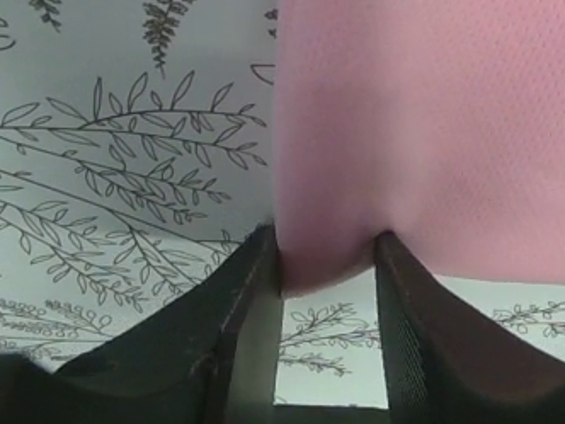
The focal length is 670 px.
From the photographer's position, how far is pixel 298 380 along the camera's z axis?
0.664 feet

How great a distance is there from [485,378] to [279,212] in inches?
2.93

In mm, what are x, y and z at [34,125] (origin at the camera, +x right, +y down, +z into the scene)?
(-46, -16, 126)

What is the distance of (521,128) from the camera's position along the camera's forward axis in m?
0.121

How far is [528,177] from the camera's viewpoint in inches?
5.18

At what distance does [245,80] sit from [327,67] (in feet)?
0.050

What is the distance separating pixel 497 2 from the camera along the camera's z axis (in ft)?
0.332

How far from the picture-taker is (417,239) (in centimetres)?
14.9

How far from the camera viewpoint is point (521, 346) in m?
0.081

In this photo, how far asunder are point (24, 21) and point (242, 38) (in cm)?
3.5

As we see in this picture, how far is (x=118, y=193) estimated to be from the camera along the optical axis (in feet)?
0.459

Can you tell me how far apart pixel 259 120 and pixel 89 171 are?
0.037 metres

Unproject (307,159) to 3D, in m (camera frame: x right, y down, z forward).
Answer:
(0.005, -0.010, 0.127)

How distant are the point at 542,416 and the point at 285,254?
0.356 ft

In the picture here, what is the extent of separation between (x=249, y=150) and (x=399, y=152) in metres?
0.029

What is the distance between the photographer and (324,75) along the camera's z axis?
0.112 meters

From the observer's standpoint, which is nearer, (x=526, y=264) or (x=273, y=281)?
(x=273, y=281)

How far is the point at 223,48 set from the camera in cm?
11.2

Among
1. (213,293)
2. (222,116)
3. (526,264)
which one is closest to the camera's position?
(213,293)

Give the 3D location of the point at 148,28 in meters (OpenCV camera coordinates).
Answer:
(-0.022, -0.030, 0.109)

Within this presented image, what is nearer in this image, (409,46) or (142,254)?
(409,46)

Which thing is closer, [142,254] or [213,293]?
[213,293]

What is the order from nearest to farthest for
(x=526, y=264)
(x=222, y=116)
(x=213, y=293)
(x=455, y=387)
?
(x=455, y=387)
(x=213, y=293)
(x=222, y=116)
(x=526, y=264)
